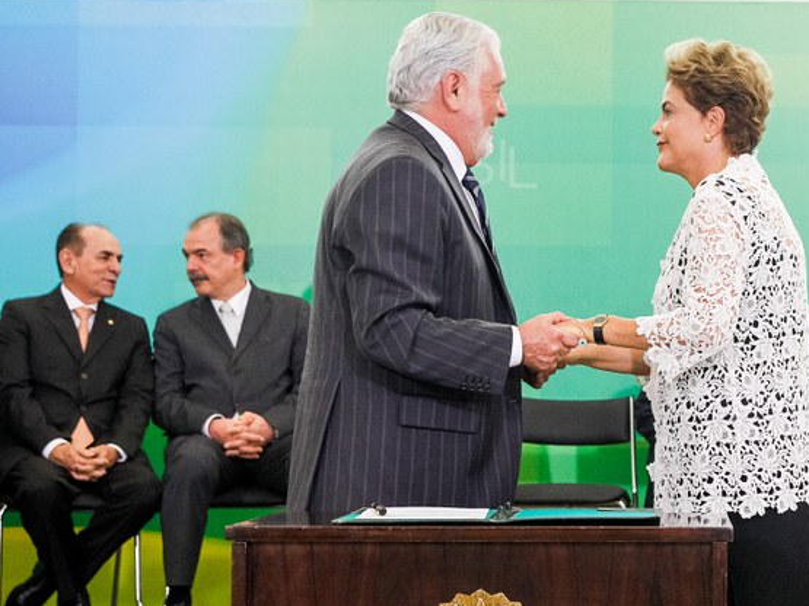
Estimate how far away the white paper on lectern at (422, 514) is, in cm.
220.7
